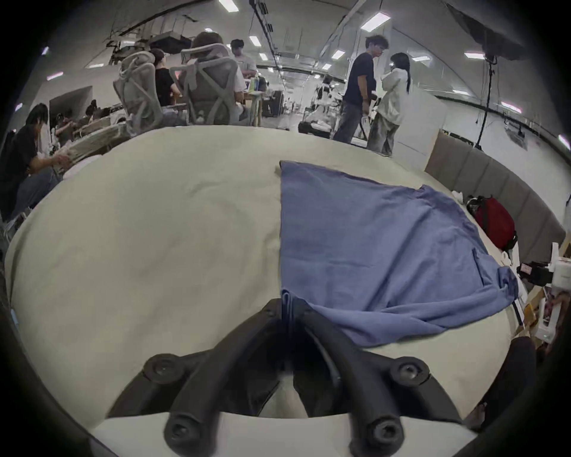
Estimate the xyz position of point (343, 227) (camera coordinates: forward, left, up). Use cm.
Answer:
(23.0, -8.2, 0.3)

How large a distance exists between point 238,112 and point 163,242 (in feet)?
4.07

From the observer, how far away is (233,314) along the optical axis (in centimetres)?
12.0

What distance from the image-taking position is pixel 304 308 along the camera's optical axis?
0.09m

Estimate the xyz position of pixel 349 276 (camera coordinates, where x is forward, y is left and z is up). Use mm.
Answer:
(166, -67, -50)

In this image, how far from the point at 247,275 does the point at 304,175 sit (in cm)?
24.7

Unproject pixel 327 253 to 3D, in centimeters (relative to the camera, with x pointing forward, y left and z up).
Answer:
(18.8, -4.7, -2.8)

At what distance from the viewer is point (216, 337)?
0.10 meters

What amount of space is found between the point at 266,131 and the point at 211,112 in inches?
21.51

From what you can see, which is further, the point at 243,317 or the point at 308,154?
the point at 308,154

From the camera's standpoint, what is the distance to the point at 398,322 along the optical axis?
11.2 centimetres

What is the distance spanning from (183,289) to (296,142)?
661 millimetres

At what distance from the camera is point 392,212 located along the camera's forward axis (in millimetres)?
284

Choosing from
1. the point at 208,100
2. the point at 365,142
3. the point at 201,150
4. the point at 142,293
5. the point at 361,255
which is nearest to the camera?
the point at 142,293

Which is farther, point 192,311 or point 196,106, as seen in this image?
point 196,106

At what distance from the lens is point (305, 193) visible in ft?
0.94

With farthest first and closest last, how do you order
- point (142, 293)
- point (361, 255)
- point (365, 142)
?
point (365, 142) > point (361, 255) > point (142, 293)

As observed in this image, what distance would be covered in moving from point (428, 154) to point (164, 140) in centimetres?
394.6

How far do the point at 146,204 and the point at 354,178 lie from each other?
42.6 cm

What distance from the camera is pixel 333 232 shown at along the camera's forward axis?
0.22m

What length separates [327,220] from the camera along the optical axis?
0.24 meters

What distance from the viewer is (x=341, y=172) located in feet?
1.24
